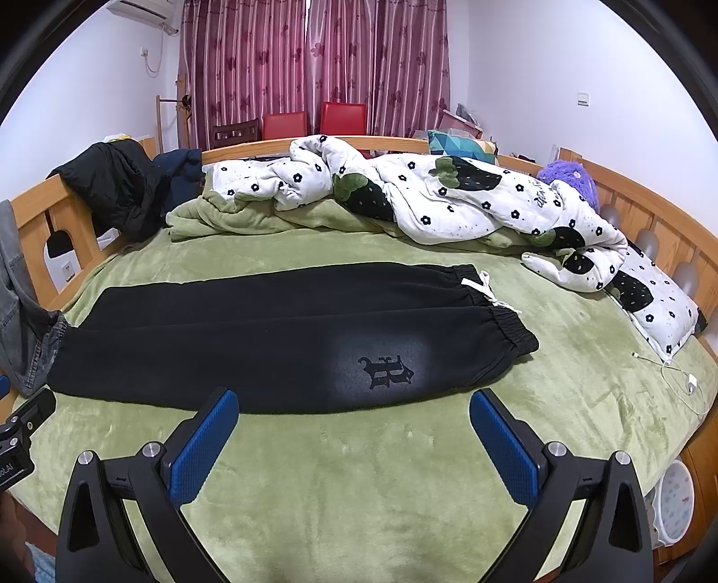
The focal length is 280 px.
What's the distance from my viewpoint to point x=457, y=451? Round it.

Depth: 29 cm.

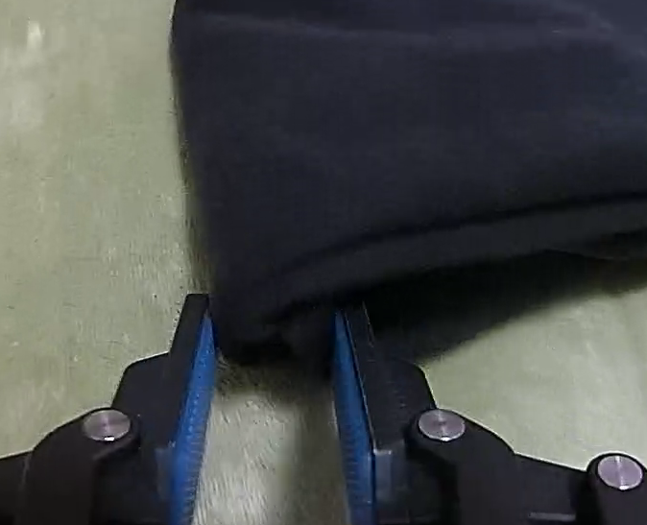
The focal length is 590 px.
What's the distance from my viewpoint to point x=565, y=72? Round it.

Depth: 14 cm.

